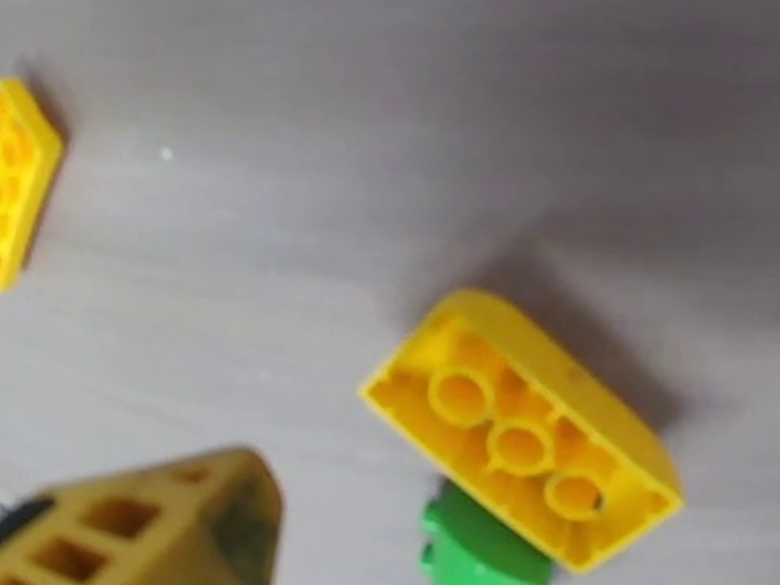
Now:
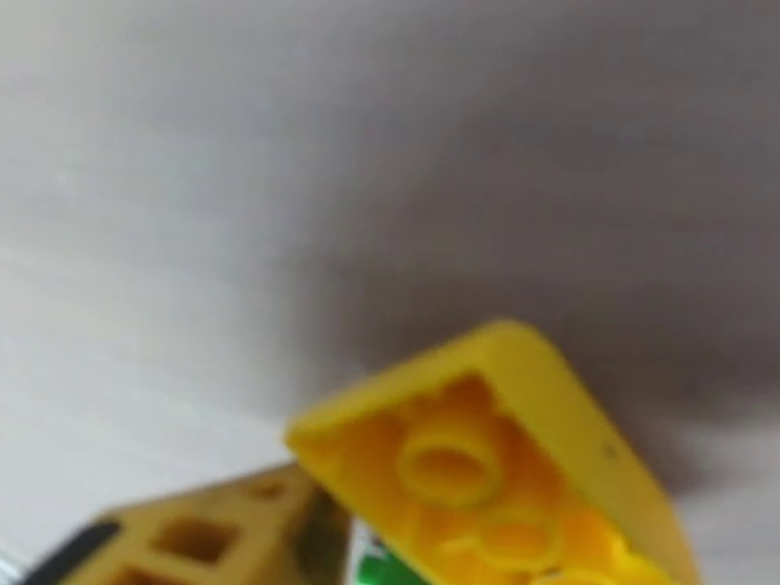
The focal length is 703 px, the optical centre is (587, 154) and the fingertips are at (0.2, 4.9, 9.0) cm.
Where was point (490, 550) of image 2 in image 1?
[507, 460]
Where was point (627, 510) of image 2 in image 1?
[593, 413]
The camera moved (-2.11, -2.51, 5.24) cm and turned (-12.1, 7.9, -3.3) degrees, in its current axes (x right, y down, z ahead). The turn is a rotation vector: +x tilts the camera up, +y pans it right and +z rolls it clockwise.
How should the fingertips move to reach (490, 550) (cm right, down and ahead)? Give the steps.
In image 1: (507, 460)
Lens distortion: too large to triangulate
Depth by eye ≈ 8.0 cm
Right of the camera ≈ -1.3 cm
Down from the camera ≈ 5.2 cm
Offset = (right, down, depth) - fingertips = (-1.3, 5.2, 8.0) - (0.2, 4.9, 9.0) = (-1.5, 0.3, -1.0) cm
Between the fingers? yes
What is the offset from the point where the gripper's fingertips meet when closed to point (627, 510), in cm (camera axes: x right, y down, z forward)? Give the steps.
In image 1: (593, 413)
Lens distortion: small
Corrected for the turn = (593, 413) rotated by (12.1, -7.9, 3.3) degrees = (487, 253)
Shift in y = 253 - 510 = -257 px
Pixels from centre = 253 - 154 = 99 px
Depth = (focal length × move down - pixels from centre × move ahead) / shift = (703 × (-2.51) - 99 × 5.24) / (-257) = (-1764.53 - 518.76) / (-257) = -2283.29 / (-257) = 8.9 cm
Right of the camera ≈ 0.6 cm
Down from the camera ≈ 5.0 cm
Offset = (right, down, depth) - fingertips = (0.6, 5.0, 8.9) - (0.2, 4.9, 9.0) = (0.4, 0.1, -0.1) cm
Between the fingers? yes
